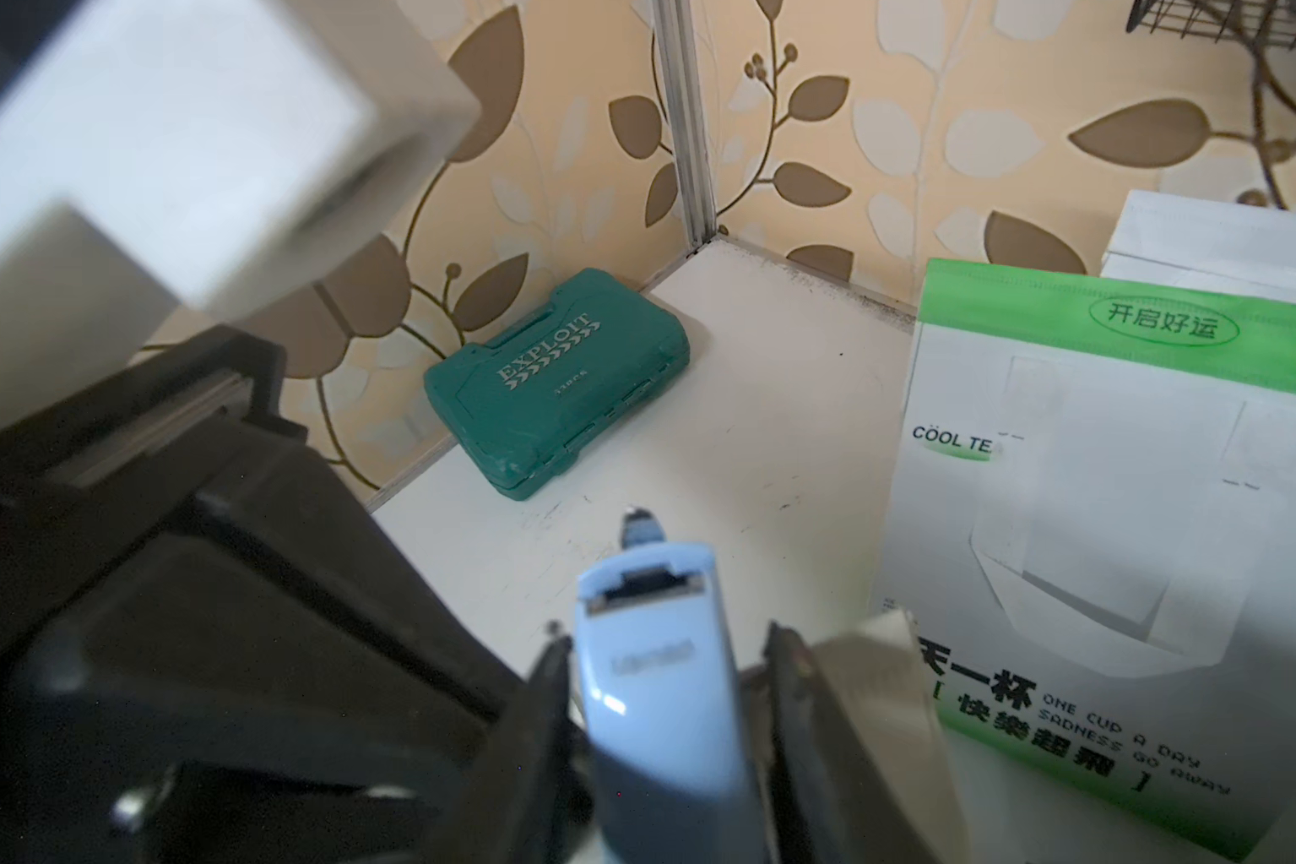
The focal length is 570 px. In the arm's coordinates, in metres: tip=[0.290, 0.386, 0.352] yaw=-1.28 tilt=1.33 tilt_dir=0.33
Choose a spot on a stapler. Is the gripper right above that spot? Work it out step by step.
Stapler: pixel (663, 694)
Going straight down, the gripper lands at: (666, 672)
Offset right in the image ≈ 0.001 m
Offset up in the image ≈ -0.007 m
Image right, in the arm's axes = (cos(yaw), sin(yaw)) = (cos(-1.28), sin(-1.28)) = (0.287, -0.958)
Image up, in the arm's axes = (-sin(yaw), cos(yaw)) = (0.958, 0.287)
Move = offset right × image right + offset up × image up = 0.001 × (0.287, -0.958) + (-0.007) × (0.958, 0.287) = (-0.006, -0.003) m
New position = tip + move = (0.290, 0.386) + (-0.006, -0.003) = (0.284, 0.383) m
Distance to move = √((-0.006)² + (-0.003)²) = 0.007 m
Lined up (within 0.02 m)? 0.007 < 0.02, so yes
